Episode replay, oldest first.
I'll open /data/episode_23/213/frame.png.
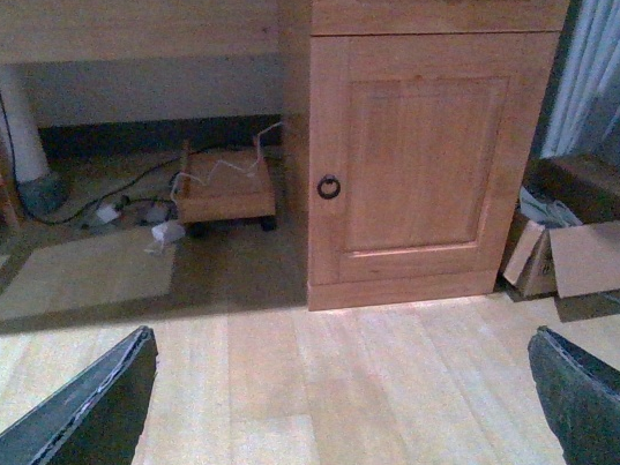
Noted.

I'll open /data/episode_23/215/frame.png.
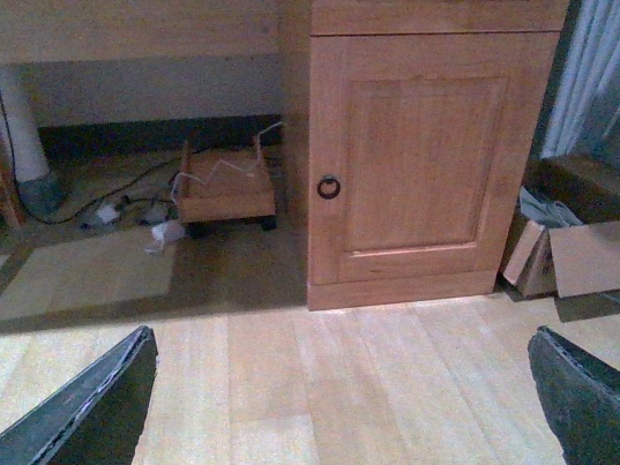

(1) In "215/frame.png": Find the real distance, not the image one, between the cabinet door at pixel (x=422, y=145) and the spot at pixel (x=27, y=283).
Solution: 94.4 centimetres
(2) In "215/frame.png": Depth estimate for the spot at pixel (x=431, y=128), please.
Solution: 80.7 centimetres
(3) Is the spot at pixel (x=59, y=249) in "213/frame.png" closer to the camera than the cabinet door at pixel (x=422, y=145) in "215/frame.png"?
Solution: No
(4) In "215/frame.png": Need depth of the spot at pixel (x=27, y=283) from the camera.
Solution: 106.6 centimetres
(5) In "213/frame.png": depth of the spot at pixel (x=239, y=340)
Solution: 88.9 centimetres
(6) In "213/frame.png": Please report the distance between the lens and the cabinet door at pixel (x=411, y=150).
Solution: 82.2 centimetres
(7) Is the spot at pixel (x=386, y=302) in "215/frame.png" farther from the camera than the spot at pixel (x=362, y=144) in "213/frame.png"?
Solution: Yes
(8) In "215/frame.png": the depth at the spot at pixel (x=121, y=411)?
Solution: 8.2 centimetres
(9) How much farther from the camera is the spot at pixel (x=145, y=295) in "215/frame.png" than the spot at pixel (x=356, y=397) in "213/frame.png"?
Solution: 25.6 centimetres
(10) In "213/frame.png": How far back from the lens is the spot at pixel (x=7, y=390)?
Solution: 78.4 centimetres
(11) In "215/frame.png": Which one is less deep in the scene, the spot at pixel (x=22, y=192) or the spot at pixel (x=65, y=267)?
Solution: The spot at pixel (x=65, y=267)
